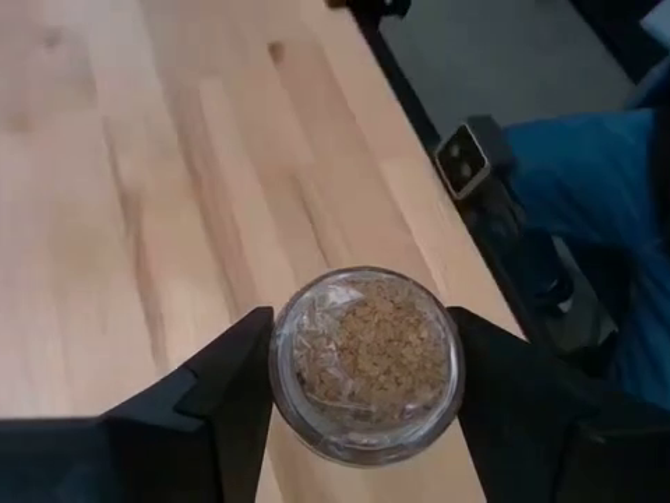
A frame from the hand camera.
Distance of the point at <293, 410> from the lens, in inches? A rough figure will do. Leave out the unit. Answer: 3
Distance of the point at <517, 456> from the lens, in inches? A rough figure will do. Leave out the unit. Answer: 3
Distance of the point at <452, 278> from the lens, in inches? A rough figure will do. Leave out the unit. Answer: 13
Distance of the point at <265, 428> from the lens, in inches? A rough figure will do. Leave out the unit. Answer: 4
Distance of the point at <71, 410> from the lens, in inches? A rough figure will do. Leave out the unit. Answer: 9
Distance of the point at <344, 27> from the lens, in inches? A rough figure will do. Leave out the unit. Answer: 16
